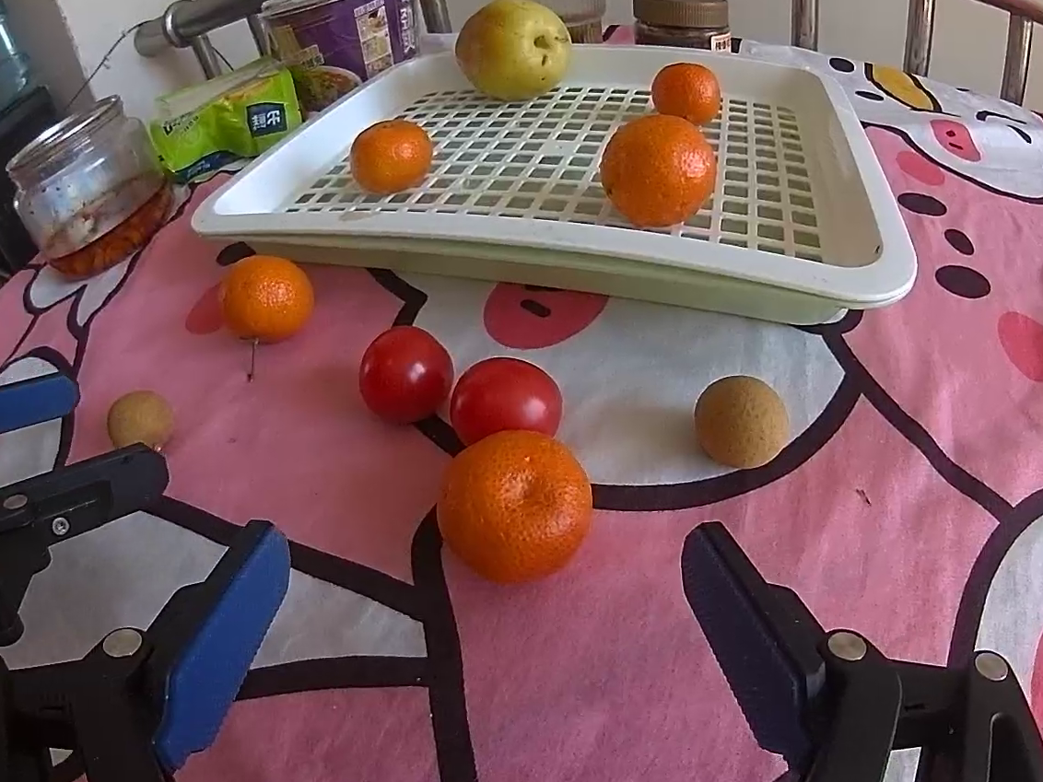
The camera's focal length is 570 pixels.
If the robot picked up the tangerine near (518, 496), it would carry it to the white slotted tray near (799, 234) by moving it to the right in the frame.
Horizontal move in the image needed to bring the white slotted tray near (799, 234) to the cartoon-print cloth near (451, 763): left.
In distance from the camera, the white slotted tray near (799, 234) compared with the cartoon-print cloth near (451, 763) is farther.
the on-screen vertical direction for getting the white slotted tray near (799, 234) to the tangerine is down
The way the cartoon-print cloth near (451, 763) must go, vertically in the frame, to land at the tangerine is up.
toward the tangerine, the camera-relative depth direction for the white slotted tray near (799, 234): closer
